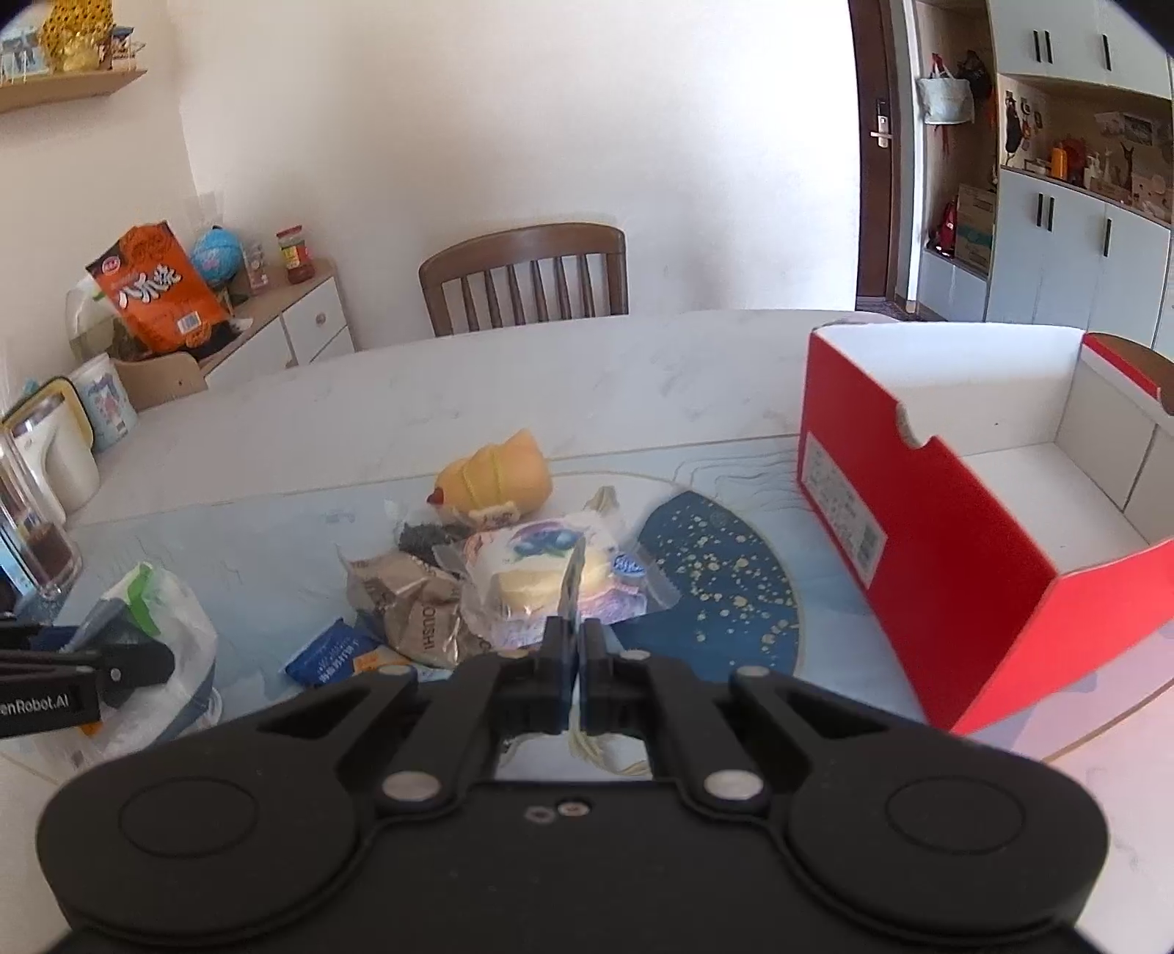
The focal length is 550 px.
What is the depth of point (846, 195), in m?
1.038
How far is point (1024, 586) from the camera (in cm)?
13.4
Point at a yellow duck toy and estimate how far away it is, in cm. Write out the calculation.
Location: (499, 485)
Opposite edges: (451, 509), (545, 460)
Span in pixels = sqrt((545 - 451)**2 + (509 - 460)**2) = 106 px
Actual span ~ 6.4 cm
Distance from the camera = focal length * actual span / span in pixels = 550 * 6.4 / 106 = 33.2 cm
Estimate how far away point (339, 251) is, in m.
1.121
